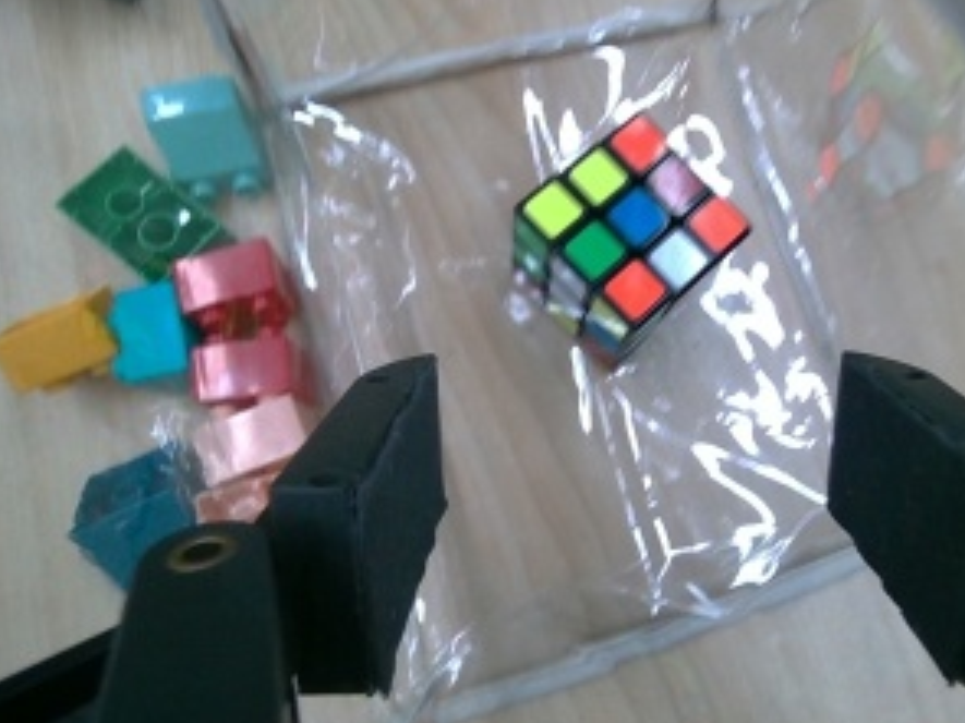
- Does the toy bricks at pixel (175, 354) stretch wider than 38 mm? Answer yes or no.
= no
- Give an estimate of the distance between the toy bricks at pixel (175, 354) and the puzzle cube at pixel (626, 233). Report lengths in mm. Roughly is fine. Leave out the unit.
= 150
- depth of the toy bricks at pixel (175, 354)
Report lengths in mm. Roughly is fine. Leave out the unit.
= 228
